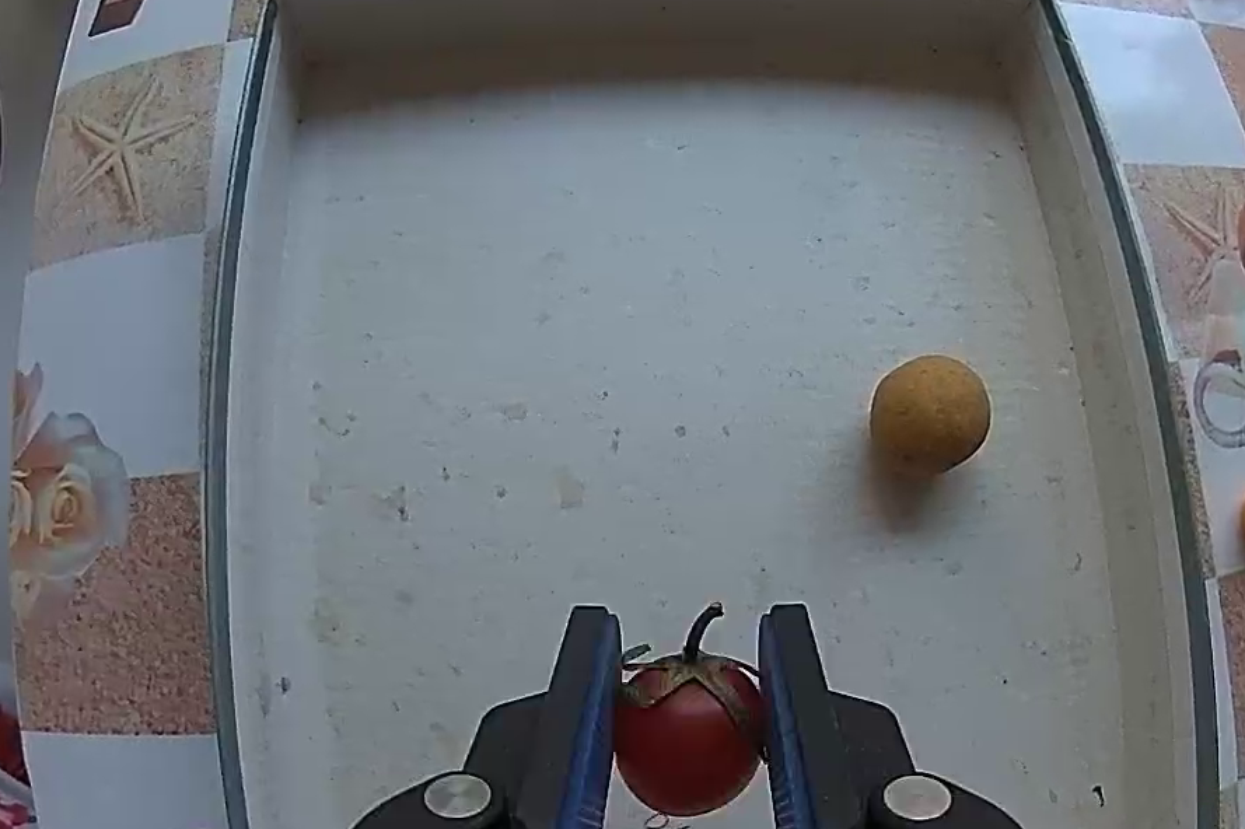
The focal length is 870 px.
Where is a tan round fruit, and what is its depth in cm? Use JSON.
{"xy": [929, 412], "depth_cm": 18.0}
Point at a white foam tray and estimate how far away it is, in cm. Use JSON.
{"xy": [656, 296], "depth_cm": 20.3}
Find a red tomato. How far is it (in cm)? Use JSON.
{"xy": [691, 737], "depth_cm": 10.4}
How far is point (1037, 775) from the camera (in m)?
0.187
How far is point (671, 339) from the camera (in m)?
0.201
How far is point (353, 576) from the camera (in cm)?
18.1
